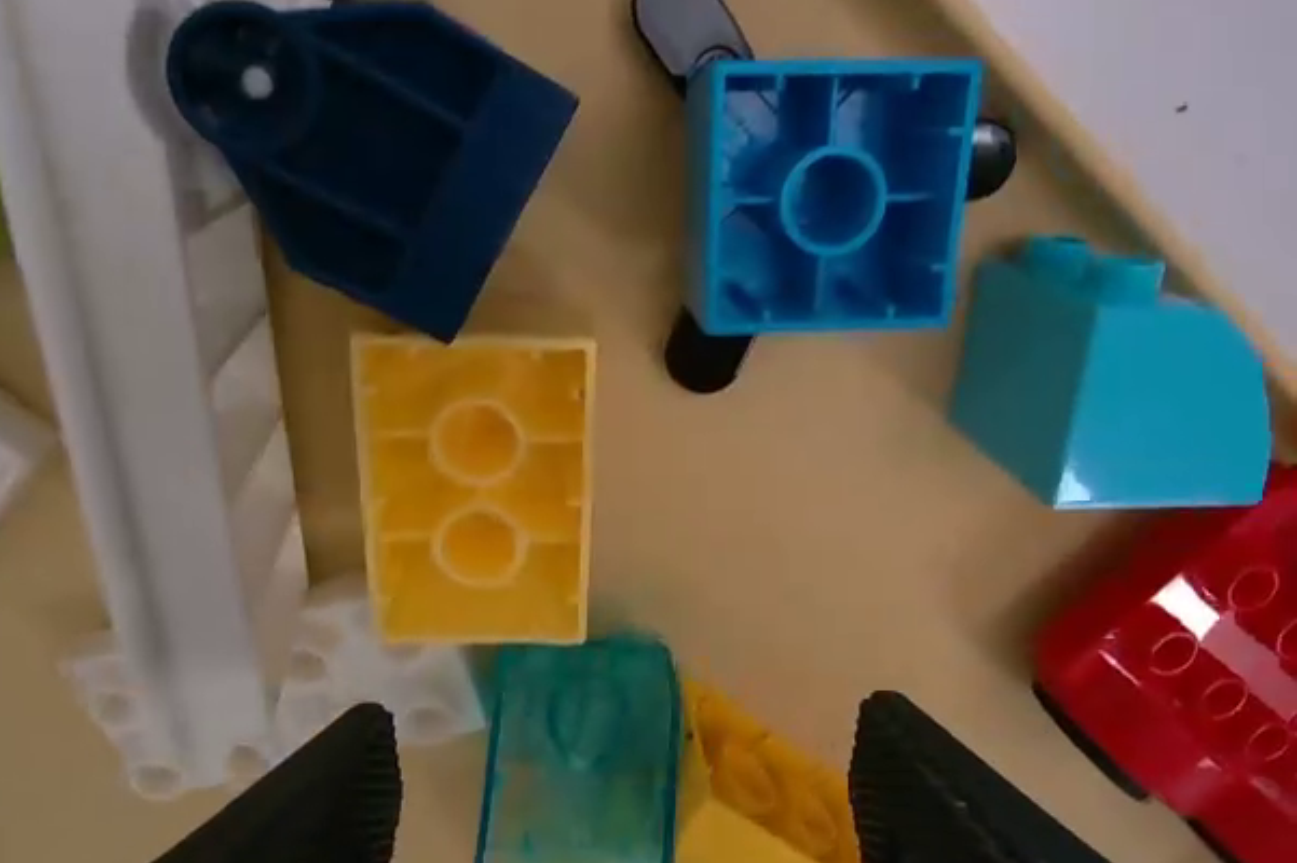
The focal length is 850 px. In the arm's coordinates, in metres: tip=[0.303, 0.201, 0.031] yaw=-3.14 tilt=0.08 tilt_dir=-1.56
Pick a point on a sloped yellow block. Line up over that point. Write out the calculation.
Sloped yellow block: pixel (473, 426)
Where the gripper would land: (628, 513)
Error right in the picture ≈ -0.022 m
Error up in the picture ≈ 0.025 m
Picture right, in the arm's axes = (cos(yaw), sin(yaw)) = (cos(-3.14), sin(-3.14)) = (-1.000, -0.002)
Picture up, in the arm's axes = (-sin(yaw), cos(yaw)) = (0.002, -1.000)
Move = error right × picture right + error up × picture up = -0.022 × (-1.000, -0.002) + 0.025 × (0.002, -1.000) = (0.022, -0.025) m
Goal = tip + move = (0.303, 0.201) + (0.022, -0.025) = (0.325, 0.176) m
Distance to move = √(0.022² + (-0.025)²) = 0.033 m
Already lined up (within 0.02 m)? 0.033 ≥ 0.02, so no
